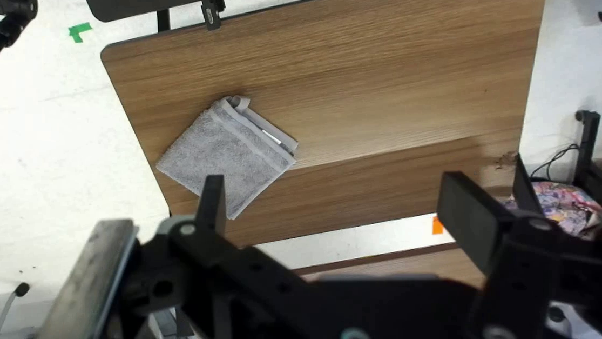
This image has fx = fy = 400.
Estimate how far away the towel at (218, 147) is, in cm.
72.2
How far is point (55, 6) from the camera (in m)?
1.216
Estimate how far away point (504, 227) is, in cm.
12.3
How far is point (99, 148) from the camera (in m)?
1.501
